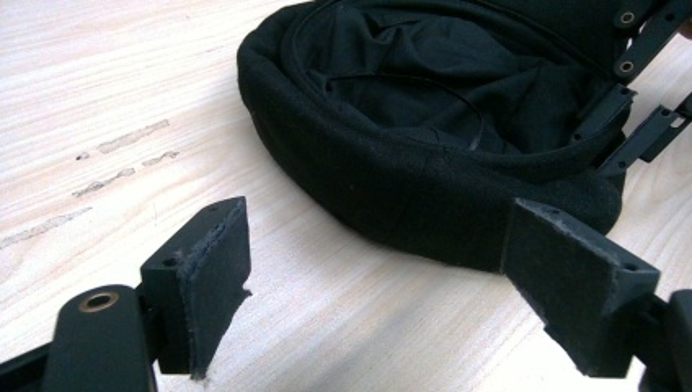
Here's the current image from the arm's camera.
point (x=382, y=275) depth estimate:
6.6 in
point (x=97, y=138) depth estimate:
7.8 in
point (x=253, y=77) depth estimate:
6.8 in
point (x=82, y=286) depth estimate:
5.9 in
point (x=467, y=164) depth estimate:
5.6 in
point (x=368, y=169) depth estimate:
5.9 in
